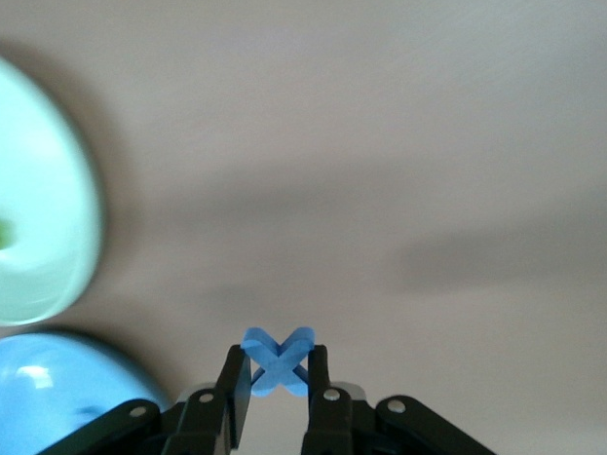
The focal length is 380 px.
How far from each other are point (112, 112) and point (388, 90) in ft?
0.562

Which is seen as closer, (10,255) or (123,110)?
(123,110)

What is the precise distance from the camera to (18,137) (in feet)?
0.829

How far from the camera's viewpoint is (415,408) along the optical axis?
107 millimetres

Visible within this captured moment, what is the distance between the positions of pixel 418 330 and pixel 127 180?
8.54 inches

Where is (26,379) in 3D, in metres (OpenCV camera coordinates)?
(-0.235, 0.129, 0.317)

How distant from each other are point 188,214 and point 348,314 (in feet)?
0.410

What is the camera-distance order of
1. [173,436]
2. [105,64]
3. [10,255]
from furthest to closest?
[10,255]
[105,64]
[173,436]

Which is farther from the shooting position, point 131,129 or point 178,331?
point 178,331

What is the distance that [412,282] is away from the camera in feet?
0.774

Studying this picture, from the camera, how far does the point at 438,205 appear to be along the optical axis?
219 mm

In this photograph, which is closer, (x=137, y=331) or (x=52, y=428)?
(x=137, y=331)

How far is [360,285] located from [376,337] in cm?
3.9

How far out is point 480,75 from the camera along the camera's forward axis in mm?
194

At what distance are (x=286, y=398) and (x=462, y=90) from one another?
0.780 ft

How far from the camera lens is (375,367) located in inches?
10.23

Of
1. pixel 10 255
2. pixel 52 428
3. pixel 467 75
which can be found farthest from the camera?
pixel 52 428

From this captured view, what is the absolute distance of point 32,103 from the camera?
24.4cm

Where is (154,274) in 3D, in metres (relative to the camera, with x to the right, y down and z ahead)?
(-0.107, 0.034, 0.270)

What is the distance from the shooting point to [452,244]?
0.735 feet

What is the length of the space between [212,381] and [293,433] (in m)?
0.074

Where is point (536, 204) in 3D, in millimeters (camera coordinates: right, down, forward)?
(130, -13, 208)

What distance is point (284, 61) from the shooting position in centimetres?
21.0
